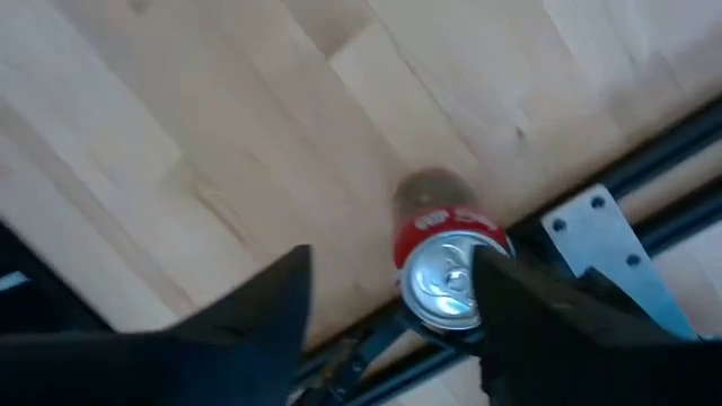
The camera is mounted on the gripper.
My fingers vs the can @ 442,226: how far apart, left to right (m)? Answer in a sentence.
Taken left-right from the claw, the can @ 442,226 is located 0.029 metres to the right.
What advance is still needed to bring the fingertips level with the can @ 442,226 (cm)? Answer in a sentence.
Along where the gripper points, the separation between its tips and the can @ 442,226 is 6.9 centimetres.
